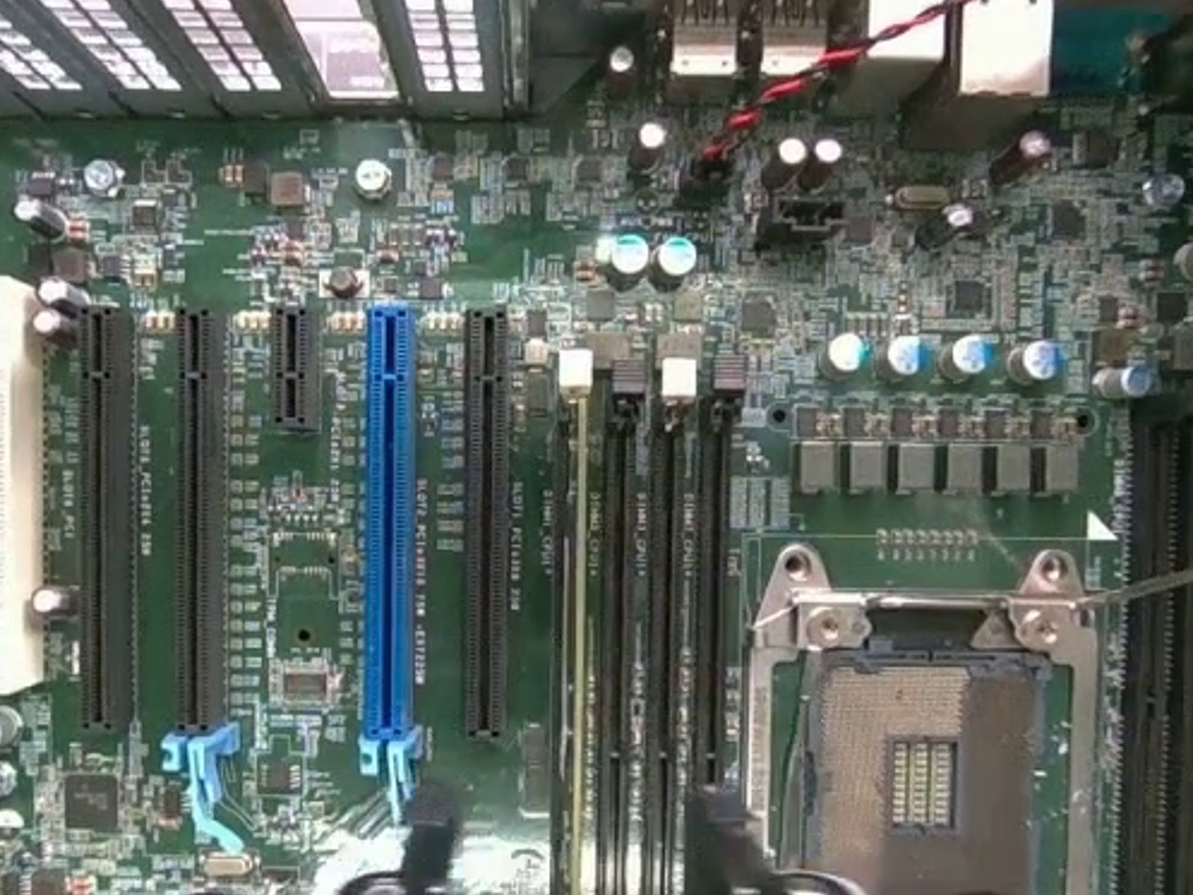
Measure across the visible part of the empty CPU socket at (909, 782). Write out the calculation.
Real size ≈ 4.9 cm
Edge pixels: (808, 778), (1033, 787)
Apparent size = √((1033 − 808)² + (787 − 778)²) = 225 px
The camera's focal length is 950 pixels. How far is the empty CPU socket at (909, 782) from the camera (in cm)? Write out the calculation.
Distance = focal length × real size ÷ apparent size = 950 × 4.9 ÷ 225 = 20.7 cm
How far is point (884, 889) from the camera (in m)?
0.205
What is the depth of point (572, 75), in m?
0.201
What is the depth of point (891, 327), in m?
0.204
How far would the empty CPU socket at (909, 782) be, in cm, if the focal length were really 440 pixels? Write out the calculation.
Distance = focal length × real size ÷ apparent size = 440 × 4.9 ÷ 225 = 9.6 cm
